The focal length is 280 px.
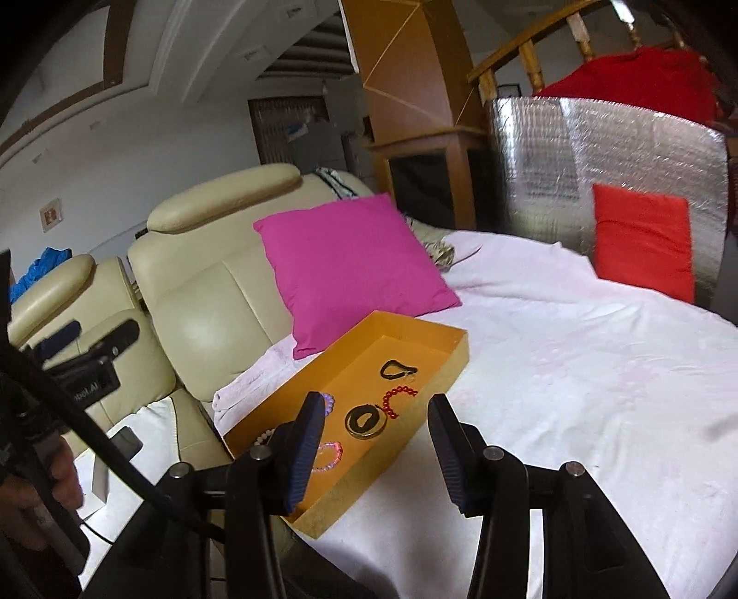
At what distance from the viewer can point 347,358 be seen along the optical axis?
0.524 meters

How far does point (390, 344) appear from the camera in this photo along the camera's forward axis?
553mm

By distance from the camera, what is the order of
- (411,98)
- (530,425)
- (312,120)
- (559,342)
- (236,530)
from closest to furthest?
(236,530) < (530,425) < (559,342) < (411,98) < (312,120)

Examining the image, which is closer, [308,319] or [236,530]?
[236,530]

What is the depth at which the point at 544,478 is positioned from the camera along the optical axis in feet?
0.212

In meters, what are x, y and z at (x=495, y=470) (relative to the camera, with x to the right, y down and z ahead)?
(0.035, 0.042, 0.068)

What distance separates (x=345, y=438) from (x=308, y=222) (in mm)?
492

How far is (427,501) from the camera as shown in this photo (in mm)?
280

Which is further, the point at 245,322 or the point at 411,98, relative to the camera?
the point at 411,98

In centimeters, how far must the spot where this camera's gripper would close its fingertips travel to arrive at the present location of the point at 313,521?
23.1

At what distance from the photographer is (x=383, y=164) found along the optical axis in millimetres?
1062

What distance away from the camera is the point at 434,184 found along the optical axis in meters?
0.986

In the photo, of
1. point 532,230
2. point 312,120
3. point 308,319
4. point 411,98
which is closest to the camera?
point 308,319

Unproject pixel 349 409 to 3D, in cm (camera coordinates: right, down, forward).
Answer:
(-3.7, 13.4, 43.2)

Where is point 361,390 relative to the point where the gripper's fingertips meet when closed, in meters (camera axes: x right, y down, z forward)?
(-0.021, 0.073, 0.334)

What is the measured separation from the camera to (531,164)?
84.3 cm

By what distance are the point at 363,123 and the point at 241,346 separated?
5501 mm

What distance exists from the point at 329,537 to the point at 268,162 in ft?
16.185

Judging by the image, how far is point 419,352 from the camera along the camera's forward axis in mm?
513

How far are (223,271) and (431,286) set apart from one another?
0.512 metres

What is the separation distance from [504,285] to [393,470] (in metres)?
0.536

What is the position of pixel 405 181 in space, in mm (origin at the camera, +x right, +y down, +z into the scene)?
(132, -591, 1061)

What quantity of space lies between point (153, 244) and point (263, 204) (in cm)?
36.4

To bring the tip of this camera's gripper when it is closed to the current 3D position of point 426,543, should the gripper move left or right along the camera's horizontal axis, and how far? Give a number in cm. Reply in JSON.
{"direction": "right", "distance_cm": 5.6}

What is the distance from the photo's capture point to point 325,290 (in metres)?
0.581

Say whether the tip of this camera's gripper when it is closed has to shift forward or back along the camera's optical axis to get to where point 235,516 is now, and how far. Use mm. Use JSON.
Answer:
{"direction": "back", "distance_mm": 78}

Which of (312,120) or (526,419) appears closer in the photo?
(526,419)
